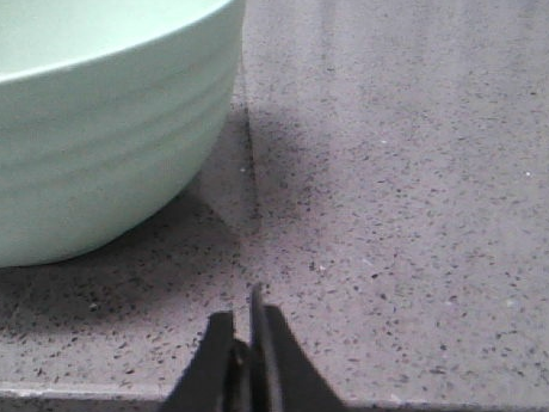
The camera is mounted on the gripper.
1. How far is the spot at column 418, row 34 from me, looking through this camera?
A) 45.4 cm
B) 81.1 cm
A
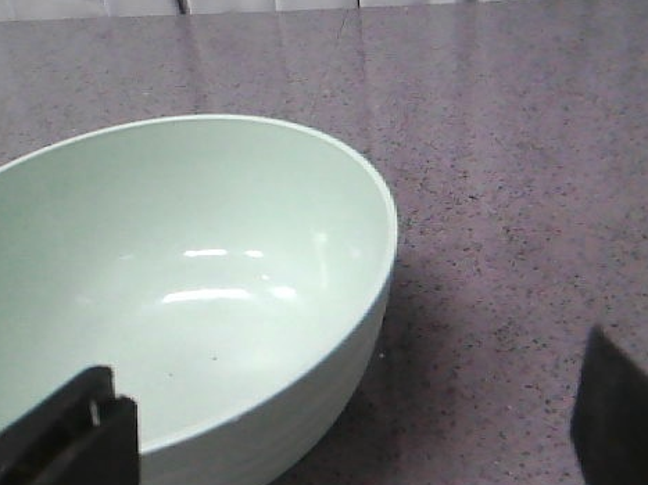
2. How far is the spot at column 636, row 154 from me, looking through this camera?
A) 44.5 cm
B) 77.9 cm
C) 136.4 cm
A
